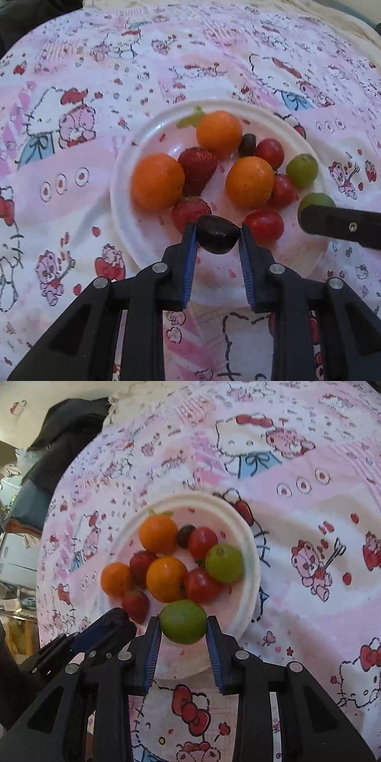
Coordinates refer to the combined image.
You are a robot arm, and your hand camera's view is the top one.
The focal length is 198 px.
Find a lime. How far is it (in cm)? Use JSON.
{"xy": [316, 199], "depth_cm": 12.9}
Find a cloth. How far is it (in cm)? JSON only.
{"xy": [54, 231], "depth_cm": 12.3}
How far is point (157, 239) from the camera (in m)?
0.142
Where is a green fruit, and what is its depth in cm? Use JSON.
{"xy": [302, 169], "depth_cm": 17.1}
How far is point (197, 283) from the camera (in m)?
0.124
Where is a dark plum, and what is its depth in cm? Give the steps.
Location: (217, 234)
Edges: (196, 225), (235, 244)
Apparent size = sqrt((235 - 196)^2 + (244 - 225)^2) = 43 px
Actual size ≈ 2.5 cm
Distance from the camera = focal length * actual size / apparent size = 198 * 2.5 / 43 = 11.5 cm
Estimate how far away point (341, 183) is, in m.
0.206
